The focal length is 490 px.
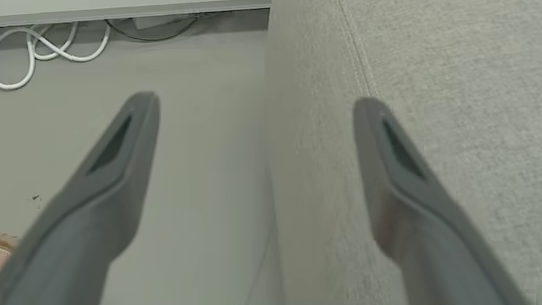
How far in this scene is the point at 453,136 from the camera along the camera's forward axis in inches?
8.97

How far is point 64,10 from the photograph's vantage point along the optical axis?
74.3 cm

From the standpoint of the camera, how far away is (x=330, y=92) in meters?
0.29

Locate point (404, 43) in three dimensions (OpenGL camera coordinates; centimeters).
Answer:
(7.6, 6.2, -27.4)

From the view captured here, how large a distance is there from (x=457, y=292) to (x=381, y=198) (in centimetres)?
2.2

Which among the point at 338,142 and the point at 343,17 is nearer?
the point at 338,142

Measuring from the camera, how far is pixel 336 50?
0.998 ft

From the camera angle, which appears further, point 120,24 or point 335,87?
point 120,24

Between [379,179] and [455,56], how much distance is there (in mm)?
197

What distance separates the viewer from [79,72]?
2.530 feet

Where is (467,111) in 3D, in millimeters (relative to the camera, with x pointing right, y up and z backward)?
(93, 20, -233)

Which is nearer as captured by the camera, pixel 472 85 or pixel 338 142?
pixel 472 85

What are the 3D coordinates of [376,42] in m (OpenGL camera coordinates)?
(0.062, 0.065, -0.284)

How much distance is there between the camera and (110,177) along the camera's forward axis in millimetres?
82

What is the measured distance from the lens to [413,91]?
0.25 meters

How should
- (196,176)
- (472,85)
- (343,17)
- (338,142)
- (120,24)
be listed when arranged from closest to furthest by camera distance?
(472,85) → (338,142) → (343,17) → (196,176) → (120,24)

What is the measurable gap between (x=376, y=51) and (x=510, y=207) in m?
0.12

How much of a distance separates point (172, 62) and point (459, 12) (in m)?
0.58

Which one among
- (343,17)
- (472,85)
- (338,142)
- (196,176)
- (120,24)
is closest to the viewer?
(472,85)

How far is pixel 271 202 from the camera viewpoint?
61.9cm

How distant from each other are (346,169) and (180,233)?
372 mm

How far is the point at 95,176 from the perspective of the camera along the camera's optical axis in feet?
0.27

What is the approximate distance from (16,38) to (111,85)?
0.745ft
